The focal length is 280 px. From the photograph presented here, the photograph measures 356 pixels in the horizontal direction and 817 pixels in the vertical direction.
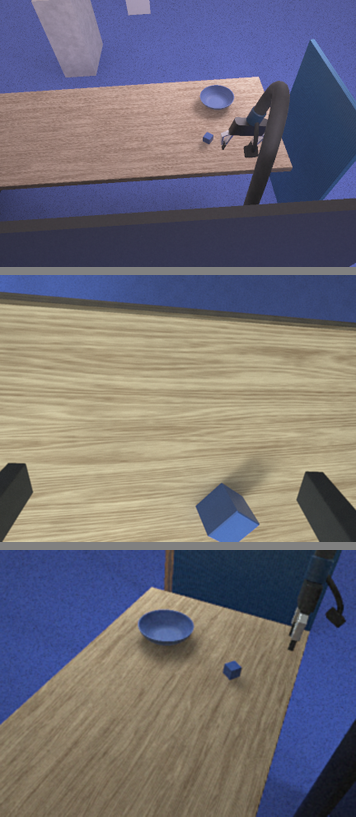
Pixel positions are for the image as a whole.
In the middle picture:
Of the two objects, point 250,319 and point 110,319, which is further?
point 250,319

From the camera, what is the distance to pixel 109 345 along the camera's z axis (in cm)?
15.6

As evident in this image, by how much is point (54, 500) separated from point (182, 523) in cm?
11.4

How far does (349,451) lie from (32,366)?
272 millimetres

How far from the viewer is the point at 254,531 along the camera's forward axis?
0.939 ft

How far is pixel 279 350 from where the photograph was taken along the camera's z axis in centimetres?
18.9

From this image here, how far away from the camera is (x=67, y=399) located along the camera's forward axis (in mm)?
164

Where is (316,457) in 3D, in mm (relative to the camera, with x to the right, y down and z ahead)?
(125, 44, 254)

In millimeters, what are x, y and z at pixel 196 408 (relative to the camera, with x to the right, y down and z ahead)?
(13, 0, 193)

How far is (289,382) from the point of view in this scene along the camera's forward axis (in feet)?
0.670

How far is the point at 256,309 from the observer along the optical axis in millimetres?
1048

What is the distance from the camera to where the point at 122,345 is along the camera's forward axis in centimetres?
15.8

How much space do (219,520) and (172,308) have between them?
160 millimetres

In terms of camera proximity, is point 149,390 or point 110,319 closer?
point 110,319

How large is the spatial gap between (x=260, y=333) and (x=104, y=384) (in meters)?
0.104

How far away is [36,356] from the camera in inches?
5.82

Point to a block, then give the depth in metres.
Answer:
(226, 515), 0.214 metres
